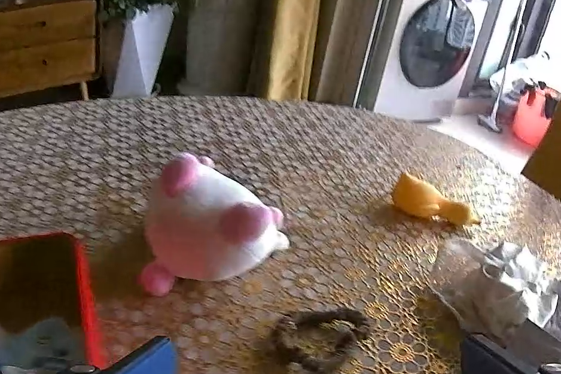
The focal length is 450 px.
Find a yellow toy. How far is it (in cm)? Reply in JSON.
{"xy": [426, 200], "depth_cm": 48.7}
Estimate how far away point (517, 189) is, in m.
0.623
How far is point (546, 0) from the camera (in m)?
2.247
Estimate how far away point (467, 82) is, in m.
2.310
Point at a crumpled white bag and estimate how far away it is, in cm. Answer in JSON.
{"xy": [498, 289], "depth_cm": 36.4}
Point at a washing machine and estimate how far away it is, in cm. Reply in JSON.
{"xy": [438, 56], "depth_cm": 191.9}
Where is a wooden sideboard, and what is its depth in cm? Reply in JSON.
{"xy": [26, 44], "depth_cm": 119.2}
